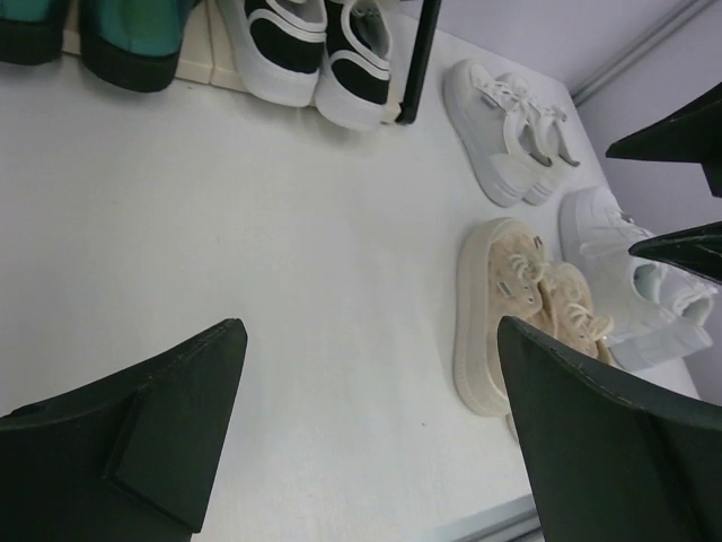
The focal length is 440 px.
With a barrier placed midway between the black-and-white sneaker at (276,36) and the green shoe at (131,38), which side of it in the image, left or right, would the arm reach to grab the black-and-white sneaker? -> Right.
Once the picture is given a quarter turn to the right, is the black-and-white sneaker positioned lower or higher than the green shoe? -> Lower.
